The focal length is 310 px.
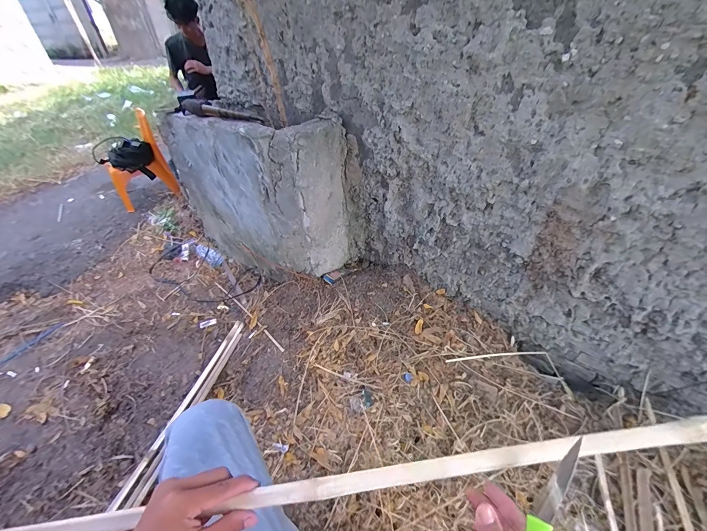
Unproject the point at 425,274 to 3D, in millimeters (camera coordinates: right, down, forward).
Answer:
(257, 33, 1096)

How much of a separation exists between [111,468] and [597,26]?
1451mm

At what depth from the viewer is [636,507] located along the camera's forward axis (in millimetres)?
654

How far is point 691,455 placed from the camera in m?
0.702

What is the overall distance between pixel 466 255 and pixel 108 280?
147.4 centimetres

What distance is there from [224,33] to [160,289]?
3.223ft

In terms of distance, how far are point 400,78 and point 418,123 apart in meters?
0.120

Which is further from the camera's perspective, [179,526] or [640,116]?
[640,116]

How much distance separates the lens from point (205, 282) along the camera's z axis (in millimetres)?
1298

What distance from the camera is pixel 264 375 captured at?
0.972 metres

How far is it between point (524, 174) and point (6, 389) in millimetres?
1686

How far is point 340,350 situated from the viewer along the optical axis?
98.2 centimetres

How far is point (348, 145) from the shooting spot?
99.4 centimetres

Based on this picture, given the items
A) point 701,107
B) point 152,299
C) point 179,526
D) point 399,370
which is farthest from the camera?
point 152,299

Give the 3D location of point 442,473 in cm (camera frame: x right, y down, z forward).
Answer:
(9.4, 21.9, 32.3)

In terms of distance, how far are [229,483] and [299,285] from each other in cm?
82.5

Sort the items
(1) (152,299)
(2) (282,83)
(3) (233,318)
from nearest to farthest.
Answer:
(2) (282,83) < (3) (233,318) < (1) (152,299)

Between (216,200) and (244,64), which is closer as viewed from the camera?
(244,64)

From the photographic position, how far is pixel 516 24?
600mm

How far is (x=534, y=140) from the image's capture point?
683 millimetres

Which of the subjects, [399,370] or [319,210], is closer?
[399,370]

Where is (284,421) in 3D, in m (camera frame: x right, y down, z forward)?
(-0.195, 0.438, 0.866)

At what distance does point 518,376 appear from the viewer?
90.2cm
